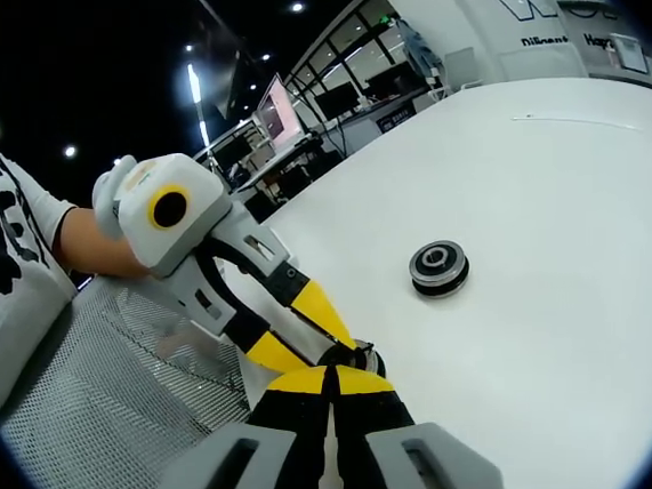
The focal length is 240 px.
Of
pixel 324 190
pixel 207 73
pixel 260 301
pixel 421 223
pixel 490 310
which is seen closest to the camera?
pixel 490 310

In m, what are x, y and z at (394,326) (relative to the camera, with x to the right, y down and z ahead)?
(0.048, 0.056, 0.157)

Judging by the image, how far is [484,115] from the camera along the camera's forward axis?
0.403 m

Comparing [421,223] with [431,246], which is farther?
[421,223]

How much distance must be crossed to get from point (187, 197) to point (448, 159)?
35.1 centimetres

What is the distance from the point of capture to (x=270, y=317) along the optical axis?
0.827 ft

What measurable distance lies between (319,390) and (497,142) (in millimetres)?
400

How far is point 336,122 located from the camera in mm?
2350

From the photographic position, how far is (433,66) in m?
1.634

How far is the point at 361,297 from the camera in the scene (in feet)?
0.656

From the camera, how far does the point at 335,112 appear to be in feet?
7.526

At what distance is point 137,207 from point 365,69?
4.007 metres

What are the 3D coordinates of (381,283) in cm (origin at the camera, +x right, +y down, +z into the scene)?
(4.7, 3.3, 19.9)

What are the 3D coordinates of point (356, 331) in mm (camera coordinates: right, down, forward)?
(23, 65, 172)

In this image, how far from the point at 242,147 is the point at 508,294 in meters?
3.762

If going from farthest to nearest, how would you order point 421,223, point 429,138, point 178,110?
point 178,110
point 429,138
point 421,223

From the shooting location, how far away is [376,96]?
2.252 meters

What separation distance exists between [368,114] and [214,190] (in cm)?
205.3

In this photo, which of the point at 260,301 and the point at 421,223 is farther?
the point at 260,301

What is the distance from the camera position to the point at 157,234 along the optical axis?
0.119 metres

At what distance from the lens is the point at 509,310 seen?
4.36 inches

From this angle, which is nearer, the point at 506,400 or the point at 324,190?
the point at 506,400
